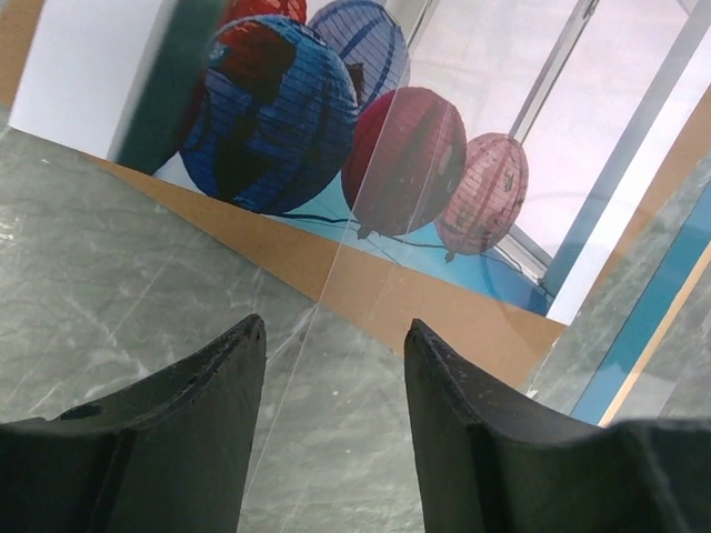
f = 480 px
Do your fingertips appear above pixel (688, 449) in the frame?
Yes
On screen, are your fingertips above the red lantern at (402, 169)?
No
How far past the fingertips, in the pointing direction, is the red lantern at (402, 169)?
8.2 centimetres
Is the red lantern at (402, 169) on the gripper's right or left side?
Right
